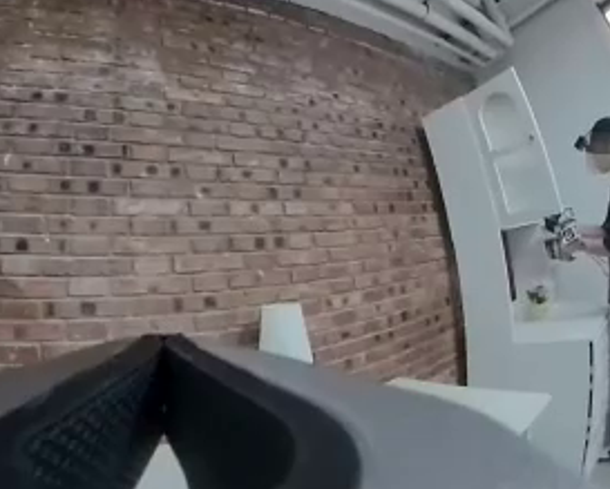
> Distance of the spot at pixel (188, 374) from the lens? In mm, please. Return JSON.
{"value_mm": 98}
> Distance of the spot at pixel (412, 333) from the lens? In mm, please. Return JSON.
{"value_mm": 1599}
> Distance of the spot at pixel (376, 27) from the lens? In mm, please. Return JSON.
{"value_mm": 1944}
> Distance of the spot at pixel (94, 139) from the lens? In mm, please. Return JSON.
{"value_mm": 832}
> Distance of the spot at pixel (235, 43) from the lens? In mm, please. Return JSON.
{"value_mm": 1235}
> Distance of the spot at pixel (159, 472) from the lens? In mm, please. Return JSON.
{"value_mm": 721}
